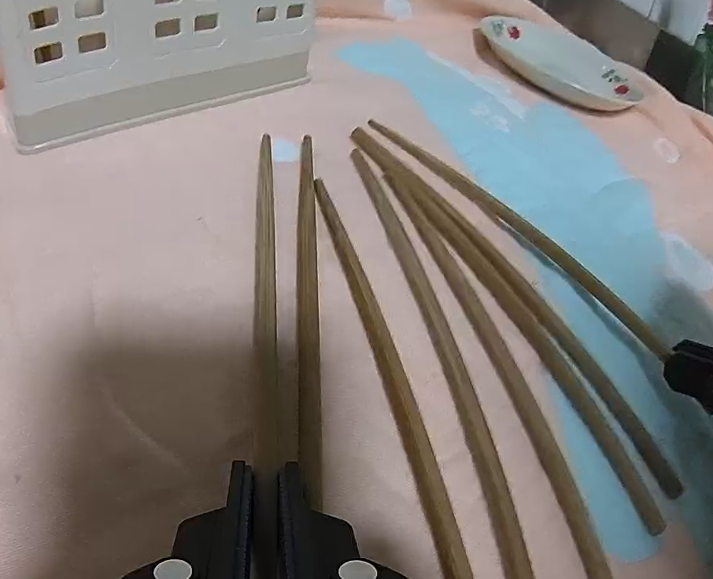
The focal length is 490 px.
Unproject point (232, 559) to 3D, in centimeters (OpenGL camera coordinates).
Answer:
(-2.1, -4.9, -7.6)

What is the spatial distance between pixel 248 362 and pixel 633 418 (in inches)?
6.11

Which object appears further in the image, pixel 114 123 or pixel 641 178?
pixel 641 178

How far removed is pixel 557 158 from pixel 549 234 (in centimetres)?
10.2

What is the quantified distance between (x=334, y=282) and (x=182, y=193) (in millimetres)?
80

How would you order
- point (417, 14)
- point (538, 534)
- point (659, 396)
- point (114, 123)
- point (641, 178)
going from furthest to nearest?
point (417, 14) > point (641, 178) > point (114, 123) > point (659, 396) > point (538, 534)

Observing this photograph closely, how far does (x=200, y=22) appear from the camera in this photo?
0.719 feet

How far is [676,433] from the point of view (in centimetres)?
17.7

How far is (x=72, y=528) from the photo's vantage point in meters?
0.100

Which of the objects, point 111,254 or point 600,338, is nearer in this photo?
point 111,254

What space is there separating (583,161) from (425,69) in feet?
0.472

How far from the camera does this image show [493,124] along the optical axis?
1.061 feet

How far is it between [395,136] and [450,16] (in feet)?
0.959

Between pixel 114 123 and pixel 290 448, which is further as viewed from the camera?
pixel 114 123

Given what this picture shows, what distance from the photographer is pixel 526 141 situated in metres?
0.320

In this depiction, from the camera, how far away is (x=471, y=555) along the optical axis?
0.124m

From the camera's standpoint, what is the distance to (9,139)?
0.675ft

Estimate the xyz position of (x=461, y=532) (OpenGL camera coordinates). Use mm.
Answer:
(34, -70, -128)

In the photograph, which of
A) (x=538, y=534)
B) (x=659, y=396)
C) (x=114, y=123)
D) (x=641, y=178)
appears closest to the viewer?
(x=538, y=534)

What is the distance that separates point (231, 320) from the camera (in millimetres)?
159

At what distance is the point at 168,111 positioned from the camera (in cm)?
24.3

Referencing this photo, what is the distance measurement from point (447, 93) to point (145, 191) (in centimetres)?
24.3

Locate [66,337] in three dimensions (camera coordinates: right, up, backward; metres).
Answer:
(-0.094, -0.014, -0.138)
